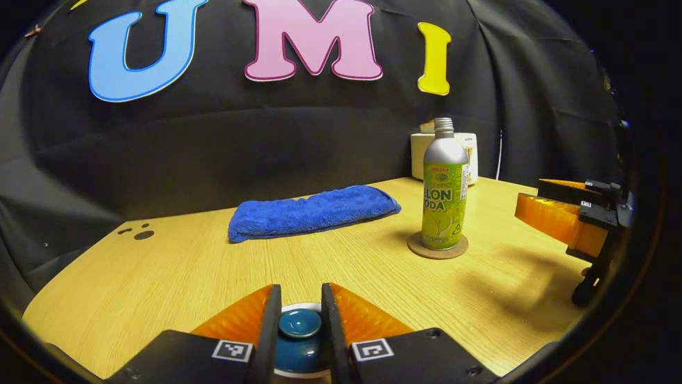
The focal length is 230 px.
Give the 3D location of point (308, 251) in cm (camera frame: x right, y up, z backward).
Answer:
(-4.8, -10.6, -33.7)

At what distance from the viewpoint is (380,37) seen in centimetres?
49.4

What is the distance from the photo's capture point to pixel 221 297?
0.213 meters

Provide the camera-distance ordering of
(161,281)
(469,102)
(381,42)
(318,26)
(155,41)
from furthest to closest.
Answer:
(469,102) → (381,42) → (318,26) → (155,41) → (161,281)

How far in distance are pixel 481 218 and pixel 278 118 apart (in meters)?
0.517

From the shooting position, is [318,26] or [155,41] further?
[318,26]

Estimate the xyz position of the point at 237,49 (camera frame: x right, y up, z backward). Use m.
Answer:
(-0.219, 0.376, -0.375)

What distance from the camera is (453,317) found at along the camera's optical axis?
15.9 cm

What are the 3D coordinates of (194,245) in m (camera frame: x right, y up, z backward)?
(-0.276, -0.123, -0.351)

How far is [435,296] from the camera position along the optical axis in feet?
0.642

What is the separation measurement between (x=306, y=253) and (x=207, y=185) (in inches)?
14.06

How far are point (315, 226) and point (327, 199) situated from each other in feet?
0.484

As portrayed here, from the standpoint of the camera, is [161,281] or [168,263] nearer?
[161,281]

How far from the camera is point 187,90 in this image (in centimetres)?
36.4

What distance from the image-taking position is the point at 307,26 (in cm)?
40.7

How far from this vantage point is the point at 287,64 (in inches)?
17.45

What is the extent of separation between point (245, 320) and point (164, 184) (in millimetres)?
542

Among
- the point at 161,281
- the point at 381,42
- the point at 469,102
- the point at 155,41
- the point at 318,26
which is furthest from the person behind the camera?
the point at 469,102

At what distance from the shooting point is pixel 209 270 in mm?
270

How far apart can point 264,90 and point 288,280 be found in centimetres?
46.1

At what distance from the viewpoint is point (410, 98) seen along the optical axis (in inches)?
24.02

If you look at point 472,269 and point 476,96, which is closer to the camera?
point 472,269

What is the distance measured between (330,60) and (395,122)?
0.279m
